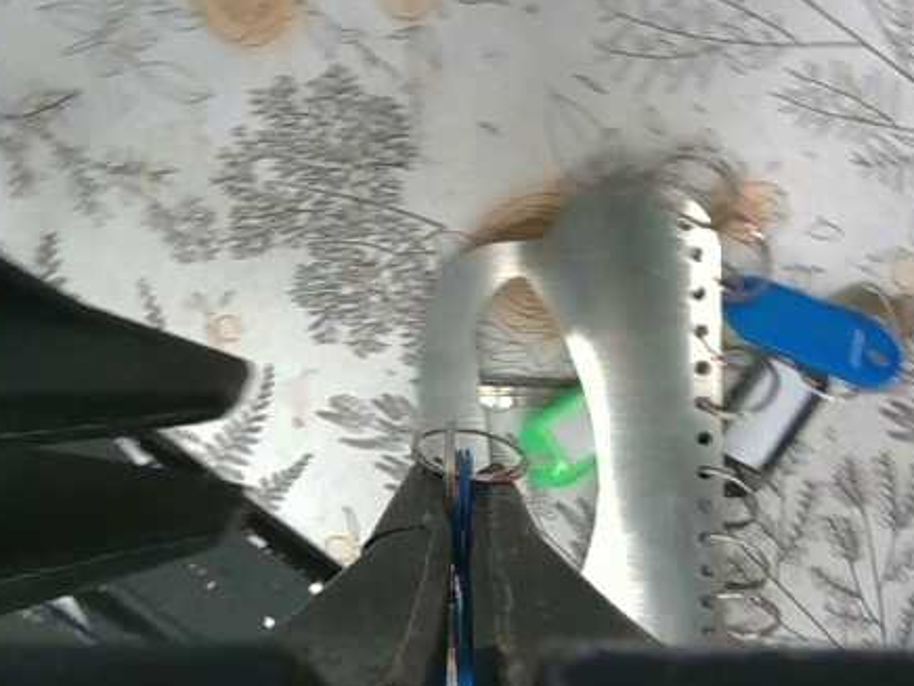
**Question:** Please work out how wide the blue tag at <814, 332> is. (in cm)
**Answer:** I'd say 1.9 cm.

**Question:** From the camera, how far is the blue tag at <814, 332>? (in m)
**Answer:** Its depth is about 0.237 m.

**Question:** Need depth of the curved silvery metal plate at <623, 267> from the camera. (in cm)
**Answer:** About 24.1 cm.

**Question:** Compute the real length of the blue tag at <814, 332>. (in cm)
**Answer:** I'd put the blue tag at <814, 332> at 4.8 cm.

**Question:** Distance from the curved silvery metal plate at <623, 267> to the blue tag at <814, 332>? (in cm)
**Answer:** Approximately 5.3 cm.

